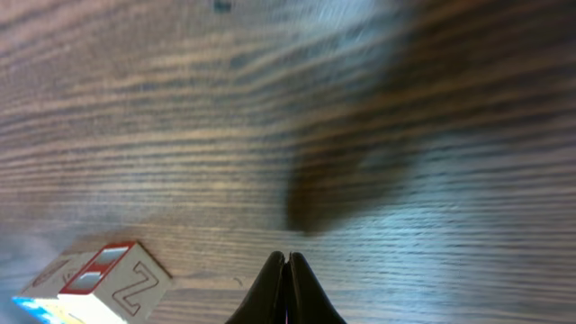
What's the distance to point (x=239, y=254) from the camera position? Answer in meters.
0.122 m

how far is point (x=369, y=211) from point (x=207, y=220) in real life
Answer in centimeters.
6.3 cm

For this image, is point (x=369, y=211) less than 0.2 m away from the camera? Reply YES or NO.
YES

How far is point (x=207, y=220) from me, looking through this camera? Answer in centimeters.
11.6 cm

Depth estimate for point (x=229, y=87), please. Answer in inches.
3.1 in

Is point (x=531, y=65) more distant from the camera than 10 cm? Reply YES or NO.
NO

